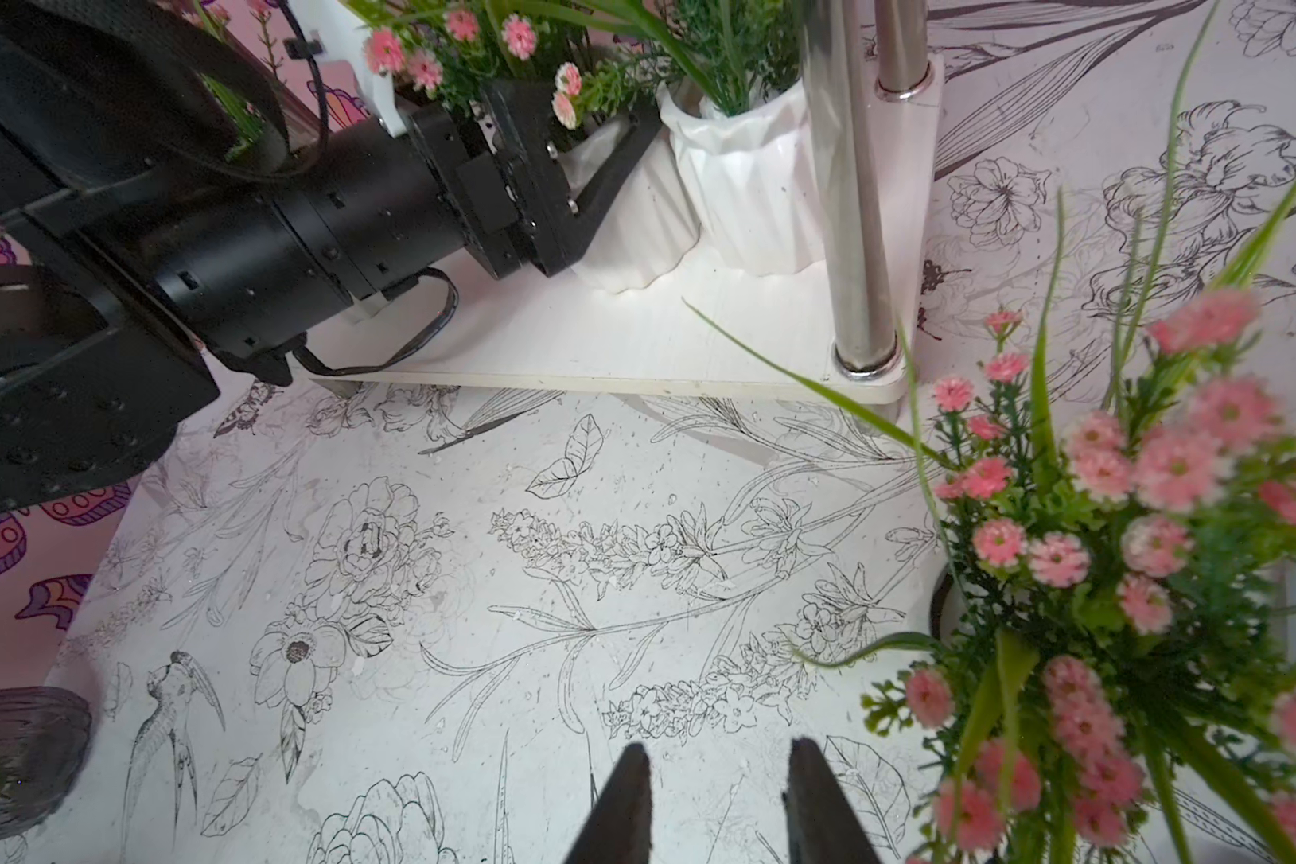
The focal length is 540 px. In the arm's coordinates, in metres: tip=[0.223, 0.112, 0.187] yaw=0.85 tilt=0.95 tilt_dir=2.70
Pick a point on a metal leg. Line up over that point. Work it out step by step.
Metal leg: pixel (833, 44)
Where the gripper would land: (860, 753)
Error right in the picture ~ 0.036 m (as if seen from straight overhead; perspective puts the point's pixel left of the landing spot)
Error up in the picture ~ 0.148 m
Picture right, in the arm's axes = (cos(yaw), sin(yaw)) = (cos(0.85), sin(0.85)) = (0.660, 0.751)
Picture up, in the arm's axes = (-sin(yaw), cos(yaw)) = (-0.751, 0.660)
Move = error right * picture right + error up * picture up = 0.036 * (0.660, 0.751) + 0.148 * (-0.751, 0.660) = (-0.087, 0.125) m
Goal = tip + move = (0.223, 0.112) + (-0.087, 0.125) = (0.136, 0.237) m
Distance to move = sqrt((-0.087)**2 + 0.125**2) = 0.152 m
Lined up before moving (within 0.02 m)? 0.152 >= 0.02, so no
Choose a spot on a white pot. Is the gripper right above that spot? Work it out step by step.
White pot: pixel (742, 157)
Where the gripper would land: (860, 753)
Error right in the picture ~ -0.008 m
Error up in the picture ~ 0.210 m
Picture right, in the arm's axes = (cos(yaw), sin(yaw)) = (cos(0.85), sin(0.85)) = (0.660, 0.751)
Picture up, in the arm's axes = (-sin(yaw), cos(yaw)) = (-0.751, 0.660)
Move = error right * picture right + error up * picture up = -0.008 * (0.660, 0.751) + 0.210 * (-0.751, 0.660) = (-0.163, 0.133) m
Goal = tip + move = (0.223, 0.112) + (-0.163, 0.133) = (0.060, 0.245) m
Distance to move = sqrt((-0.163)**2 + 0.133**2) = 0.210 m
Lined up (within 0.02 m)? 0.210 >= 0.02, so no
